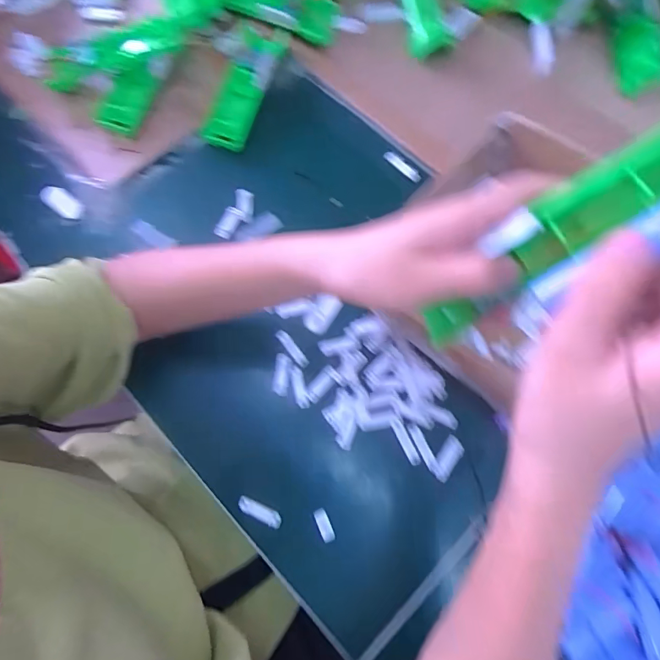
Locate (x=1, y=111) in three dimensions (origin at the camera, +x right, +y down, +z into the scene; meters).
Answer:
(-0.398, -0.264, 0.494)

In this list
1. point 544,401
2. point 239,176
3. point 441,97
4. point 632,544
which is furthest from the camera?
point 441,97

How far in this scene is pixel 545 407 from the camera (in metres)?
0.183

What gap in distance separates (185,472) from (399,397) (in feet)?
0.839

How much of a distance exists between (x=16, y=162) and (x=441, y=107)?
54.9cm

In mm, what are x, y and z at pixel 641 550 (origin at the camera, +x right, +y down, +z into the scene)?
(251, 179, 346)

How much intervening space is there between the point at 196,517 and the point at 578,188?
16.79 inches

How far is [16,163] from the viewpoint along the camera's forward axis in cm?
48.2

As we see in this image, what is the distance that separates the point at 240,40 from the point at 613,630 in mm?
694

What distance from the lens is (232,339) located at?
0.443m

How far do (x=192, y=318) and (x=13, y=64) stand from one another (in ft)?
1.508

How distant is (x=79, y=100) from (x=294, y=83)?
0.852 ft

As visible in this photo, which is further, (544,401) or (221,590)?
(221,590)

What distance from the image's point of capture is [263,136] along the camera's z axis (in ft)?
1.602

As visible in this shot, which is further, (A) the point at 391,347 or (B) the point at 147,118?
(B) the point at 147,118

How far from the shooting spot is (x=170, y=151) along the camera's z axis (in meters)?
0.483

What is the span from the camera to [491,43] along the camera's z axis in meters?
0.550

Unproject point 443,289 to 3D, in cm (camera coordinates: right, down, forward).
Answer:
(5.8, -2.0, 21.6)

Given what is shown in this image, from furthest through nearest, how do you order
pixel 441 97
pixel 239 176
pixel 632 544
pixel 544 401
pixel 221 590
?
pixel 441 97 → pixel 239 176 → pixel 221 590 → pixel 632 544 → pixel 544 401

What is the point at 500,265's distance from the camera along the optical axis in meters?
0.213

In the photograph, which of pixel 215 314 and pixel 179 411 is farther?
pixel 179 411

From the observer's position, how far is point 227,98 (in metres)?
0.496

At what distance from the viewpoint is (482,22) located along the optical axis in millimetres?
558
